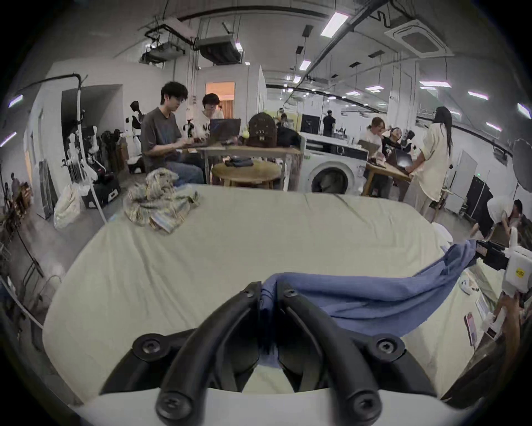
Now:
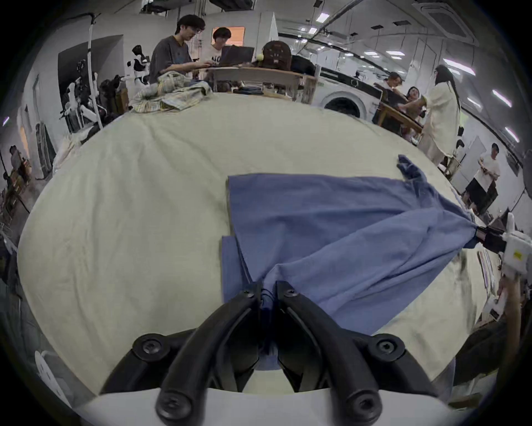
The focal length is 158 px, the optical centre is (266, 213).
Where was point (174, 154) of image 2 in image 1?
[175, 320]
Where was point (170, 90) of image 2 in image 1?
[158, 196]
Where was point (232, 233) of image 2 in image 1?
hidden
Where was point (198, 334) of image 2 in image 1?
on the gripper
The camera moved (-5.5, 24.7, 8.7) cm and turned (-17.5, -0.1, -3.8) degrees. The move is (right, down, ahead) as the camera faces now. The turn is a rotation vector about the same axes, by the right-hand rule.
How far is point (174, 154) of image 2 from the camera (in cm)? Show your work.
In image 1: (175, 320)
Lens distortion: too large to triangulate
Estimated depth: about 24.4 cm
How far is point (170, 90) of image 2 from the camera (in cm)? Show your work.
In image 1: (158, 196)
Lens distortion: too large to triangulate
Estimated depth: about 46.3 cm
